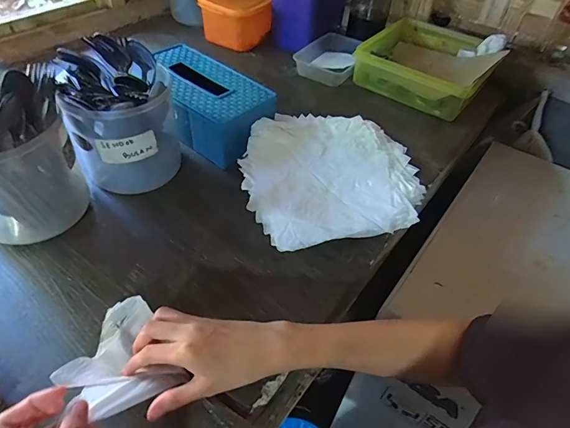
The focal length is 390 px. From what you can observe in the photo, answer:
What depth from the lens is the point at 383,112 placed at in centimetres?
73.8

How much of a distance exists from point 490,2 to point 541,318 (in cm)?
69.9

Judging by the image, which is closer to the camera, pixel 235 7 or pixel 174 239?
pixel 174 239

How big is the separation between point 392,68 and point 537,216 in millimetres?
395

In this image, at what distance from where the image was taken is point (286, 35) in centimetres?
87.2

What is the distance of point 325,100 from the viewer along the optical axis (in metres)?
0.78

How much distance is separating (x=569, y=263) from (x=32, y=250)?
78.6 cm

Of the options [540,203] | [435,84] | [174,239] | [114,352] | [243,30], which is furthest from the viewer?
[243,30]

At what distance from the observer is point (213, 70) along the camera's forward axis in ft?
2.10

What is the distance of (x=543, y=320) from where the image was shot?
576 mm

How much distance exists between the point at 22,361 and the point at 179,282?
0.552 ft

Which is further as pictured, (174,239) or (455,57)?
(455,57)

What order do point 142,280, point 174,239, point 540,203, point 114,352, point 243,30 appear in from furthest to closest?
point 243,30 > point 540,203 > point 174,239 > point 142,280 > point 114,352

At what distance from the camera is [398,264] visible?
87.3 cm

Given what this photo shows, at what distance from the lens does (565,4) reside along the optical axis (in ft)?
2.52

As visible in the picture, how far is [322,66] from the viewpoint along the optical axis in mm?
806

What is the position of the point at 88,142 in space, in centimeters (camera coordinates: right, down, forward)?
(-24.7, -9.0, 48.8)

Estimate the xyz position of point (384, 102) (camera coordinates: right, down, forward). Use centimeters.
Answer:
(19.6, -21.8, 76.3)

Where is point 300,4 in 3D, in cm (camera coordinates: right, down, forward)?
(3.3, -43.8, 81.3)

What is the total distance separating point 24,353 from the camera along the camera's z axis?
389 millimetres

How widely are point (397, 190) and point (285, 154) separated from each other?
16.8cm

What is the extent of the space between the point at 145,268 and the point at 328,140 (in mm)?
325

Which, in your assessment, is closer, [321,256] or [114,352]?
[114,352]
